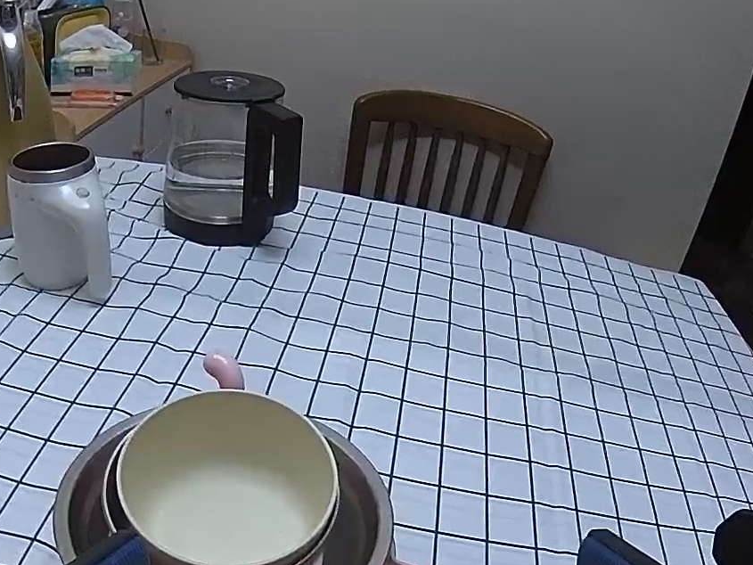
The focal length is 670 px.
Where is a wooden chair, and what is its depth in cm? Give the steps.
Pixel: (444, 158)
Edge pixels: (349, 133), (544, 175)
Apparent span = sqrt((544 - 349)^2 + (175 - 133)^2) = 199 px
Real span: about 44.7 cm
Depth = focal length * real span / apparent span = 670 * 44.7 / 199 = 150.5 cm
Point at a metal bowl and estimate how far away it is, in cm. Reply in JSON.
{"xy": [355, 541], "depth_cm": 35.6}
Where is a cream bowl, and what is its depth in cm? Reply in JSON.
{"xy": [230, 487], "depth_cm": 36.5}
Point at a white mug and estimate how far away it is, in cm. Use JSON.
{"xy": [61, 220], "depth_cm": 56.7}
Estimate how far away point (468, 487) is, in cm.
51.7
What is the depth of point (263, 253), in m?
0.75
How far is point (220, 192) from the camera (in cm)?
72.0
